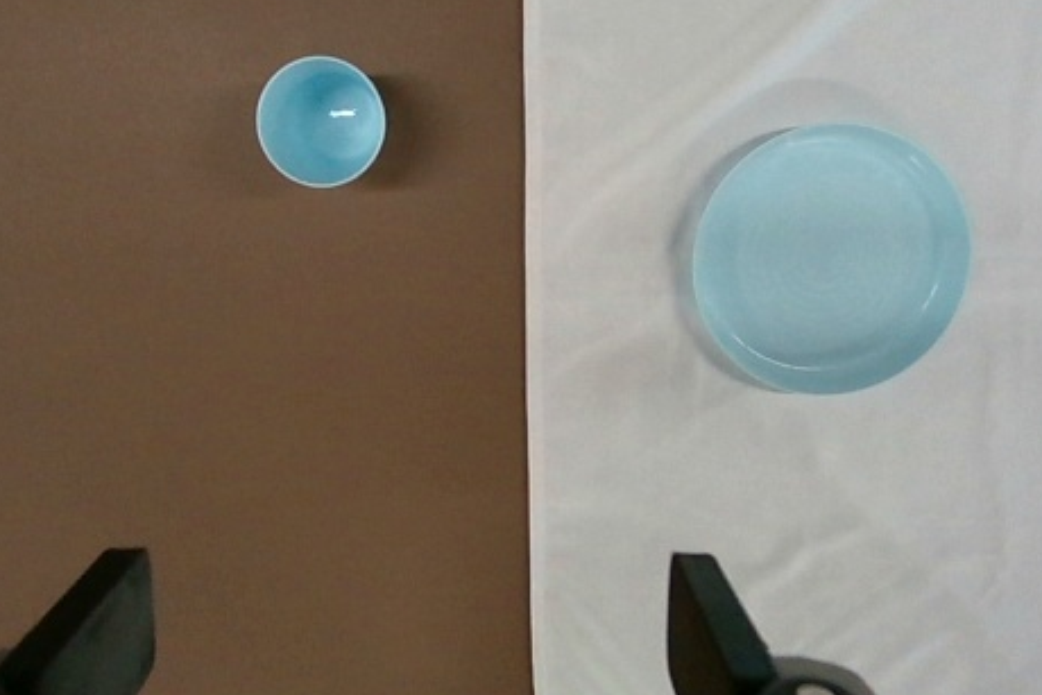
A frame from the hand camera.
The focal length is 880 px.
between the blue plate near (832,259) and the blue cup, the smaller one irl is the blue cup.
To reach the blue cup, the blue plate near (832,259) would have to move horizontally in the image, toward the left.
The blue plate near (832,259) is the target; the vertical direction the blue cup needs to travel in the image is down.
